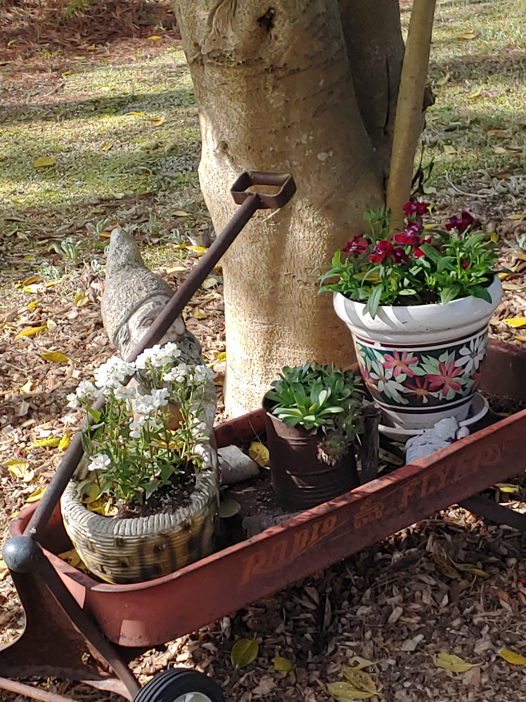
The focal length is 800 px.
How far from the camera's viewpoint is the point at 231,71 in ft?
8.31

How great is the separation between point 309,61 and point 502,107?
11.5ft

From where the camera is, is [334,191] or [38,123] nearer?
[334,191]

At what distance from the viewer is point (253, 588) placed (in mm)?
1871

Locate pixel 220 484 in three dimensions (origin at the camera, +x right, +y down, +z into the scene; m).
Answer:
(-0.13, 0.40, 2.40)

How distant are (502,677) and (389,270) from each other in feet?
3.69

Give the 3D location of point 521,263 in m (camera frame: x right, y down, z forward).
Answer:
(1.20, -0.41, 3.74)

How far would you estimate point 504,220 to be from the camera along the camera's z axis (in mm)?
4090

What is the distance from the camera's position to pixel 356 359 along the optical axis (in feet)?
9.71

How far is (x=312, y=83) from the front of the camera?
2527mm

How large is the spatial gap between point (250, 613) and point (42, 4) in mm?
9230

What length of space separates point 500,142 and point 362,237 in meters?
2.84

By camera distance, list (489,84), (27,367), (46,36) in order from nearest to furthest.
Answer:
1. (27,367)
2. (489,84)
3. (46,36)

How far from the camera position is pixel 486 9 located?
8039 mm

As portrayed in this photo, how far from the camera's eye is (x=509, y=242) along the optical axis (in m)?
3.93

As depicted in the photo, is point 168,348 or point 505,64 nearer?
point 168,348

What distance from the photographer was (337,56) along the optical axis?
2.55 metres

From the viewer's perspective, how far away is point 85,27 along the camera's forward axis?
9375 millimetres

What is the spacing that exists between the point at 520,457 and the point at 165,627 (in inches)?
41.7

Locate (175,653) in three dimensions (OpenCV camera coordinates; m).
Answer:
(-0.24, 0.83, 2.21)

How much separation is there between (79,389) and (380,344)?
86 cm

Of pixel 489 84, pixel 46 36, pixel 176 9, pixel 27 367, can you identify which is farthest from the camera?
pixel 46 36

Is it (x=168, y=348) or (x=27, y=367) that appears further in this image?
(x=27, y=367)
